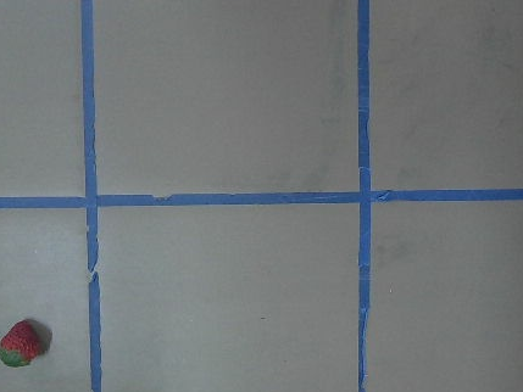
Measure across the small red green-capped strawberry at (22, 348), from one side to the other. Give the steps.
Physical size ~ 3.0 cm
Edge pixels: (7, 333), (32, 358)
Size in pixels = sqrt((32 - 7)**2 + (358 - 333)**2) = 35 px
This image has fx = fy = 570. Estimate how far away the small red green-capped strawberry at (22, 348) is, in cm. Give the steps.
Distance = focal length * physical size / size in pixels = 570 * 3.0 / 35 = 48.9 cm
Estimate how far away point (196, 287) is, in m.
0.510
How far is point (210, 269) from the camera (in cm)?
50.9
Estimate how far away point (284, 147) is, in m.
0.503
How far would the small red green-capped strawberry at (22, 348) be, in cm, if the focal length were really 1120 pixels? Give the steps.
Distance = focal length * physical size / size in pixels = 1120 * 3.0 / 35 = 96.0 cm
